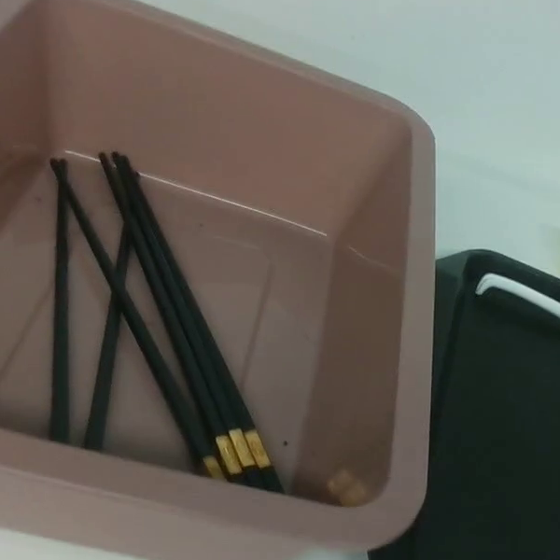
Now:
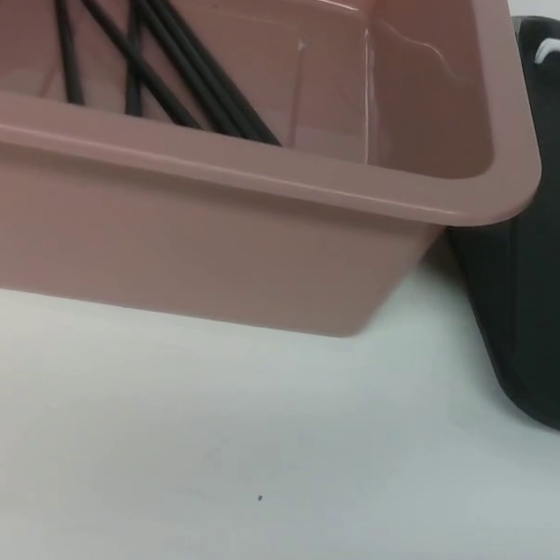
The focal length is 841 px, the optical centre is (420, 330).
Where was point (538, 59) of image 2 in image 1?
[478, 291]
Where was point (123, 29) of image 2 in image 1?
[113, 258]
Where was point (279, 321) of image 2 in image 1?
out of view
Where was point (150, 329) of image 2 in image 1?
out of view
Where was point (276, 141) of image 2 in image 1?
[230, 376]
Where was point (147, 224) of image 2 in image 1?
[96, 507]
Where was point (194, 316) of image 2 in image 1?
[129, 556]
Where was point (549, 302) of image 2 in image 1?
[442, 551]
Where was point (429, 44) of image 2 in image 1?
[369, 314]
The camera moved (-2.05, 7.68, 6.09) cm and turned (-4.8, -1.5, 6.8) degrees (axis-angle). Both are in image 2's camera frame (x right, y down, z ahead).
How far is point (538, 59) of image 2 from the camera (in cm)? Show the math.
In image 1: (478, 291)
Lens distortion: small
With the camera's turn undone = (478, 291) rotated by (4.8, 1.5, -6.8) degrees = (491, 212)
Disparity in y = 212 - 59 = 153 px
Pixels from centre = 212 - 330 = -118 px
Depth = (focal length × move down - pixels from centre × move ahead) / disparity = (841 × 7.68 - (-118) × 6.09) / 153 = (6458.88 - (-718.62)) / 153 = 7177.5 / 153 = 46.9 cm
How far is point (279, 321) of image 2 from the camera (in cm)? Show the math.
In image 1: out of view, so can't triangulate
Depth by eye ≈ 27.9 cm
